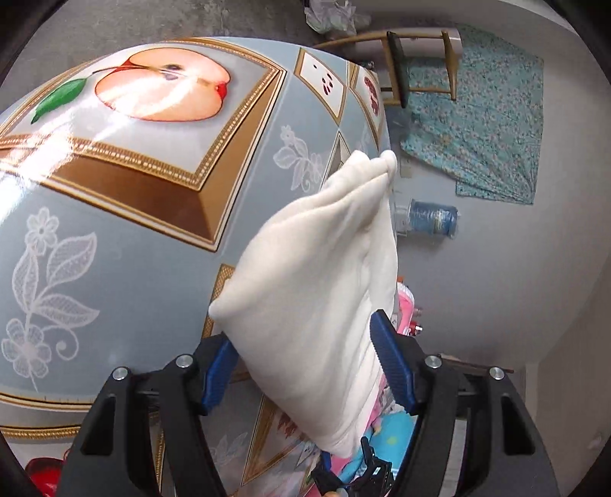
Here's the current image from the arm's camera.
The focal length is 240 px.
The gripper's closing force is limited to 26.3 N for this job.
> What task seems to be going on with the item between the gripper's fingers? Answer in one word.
Folding
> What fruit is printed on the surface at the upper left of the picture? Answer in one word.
Apple
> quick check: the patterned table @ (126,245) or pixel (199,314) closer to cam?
The patterned table @ (126,245).
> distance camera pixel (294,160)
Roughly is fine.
Around 153 mm.
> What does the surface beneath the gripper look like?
It is a shiny grey-blue tabletop covering printed with fruit, white flowers and brown-and-gold frames.
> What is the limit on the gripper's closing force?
26.3 N
